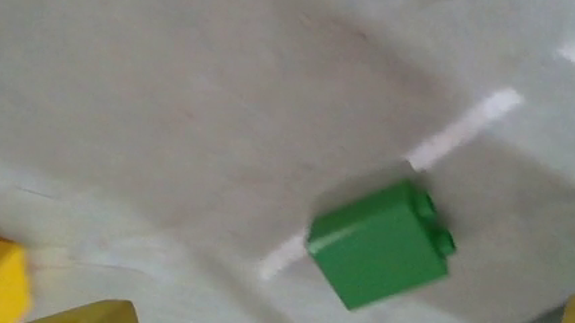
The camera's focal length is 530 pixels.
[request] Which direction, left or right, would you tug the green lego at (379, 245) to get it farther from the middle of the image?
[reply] right
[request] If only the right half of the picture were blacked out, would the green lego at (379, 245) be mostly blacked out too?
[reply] yes
